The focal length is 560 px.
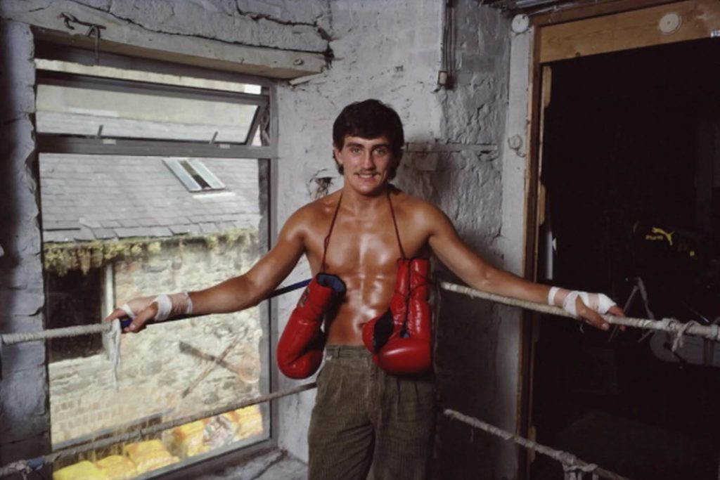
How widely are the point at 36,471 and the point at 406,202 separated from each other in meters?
2.07

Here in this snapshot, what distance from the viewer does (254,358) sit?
4137mm

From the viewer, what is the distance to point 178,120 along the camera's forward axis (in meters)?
3.42

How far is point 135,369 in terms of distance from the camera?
421 cm

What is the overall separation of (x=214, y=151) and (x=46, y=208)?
3.35 feet

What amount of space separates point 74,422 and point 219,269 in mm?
1541

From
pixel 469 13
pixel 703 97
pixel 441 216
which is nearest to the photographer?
pixel 441 216

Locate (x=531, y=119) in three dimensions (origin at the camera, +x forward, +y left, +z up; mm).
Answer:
(3246, -997, 704)

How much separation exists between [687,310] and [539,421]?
7.95 ft

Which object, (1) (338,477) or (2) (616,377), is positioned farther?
(2) (616,377)

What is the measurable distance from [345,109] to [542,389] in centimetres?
405

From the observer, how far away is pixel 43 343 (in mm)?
2621

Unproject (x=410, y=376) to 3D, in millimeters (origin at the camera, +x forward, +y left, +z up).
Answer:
(2396, -216, -587)

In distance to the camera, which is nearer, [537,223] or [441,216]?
[441,216]

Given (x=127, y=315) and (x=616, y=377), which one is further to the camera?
(x=616, y=377)

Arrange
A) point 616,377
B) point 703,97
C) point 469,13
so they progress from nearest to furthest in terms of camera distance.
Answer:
1. point 469,13
2. point 616,377
3. point 703,97

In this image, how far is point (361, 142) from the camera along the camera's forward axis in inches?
94.2

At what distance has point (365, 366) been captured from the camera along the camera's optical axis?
92.9 inches

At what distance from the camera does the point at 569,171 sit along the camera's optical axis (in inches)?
245

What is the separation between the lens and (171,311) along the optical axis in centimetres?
211

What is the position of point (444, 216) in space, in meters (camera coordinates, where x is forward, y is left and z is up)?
(2.48, -0.38, 0.10)

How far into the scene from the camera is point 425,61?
303cm

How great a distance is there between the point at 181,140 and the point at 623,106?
217 inches
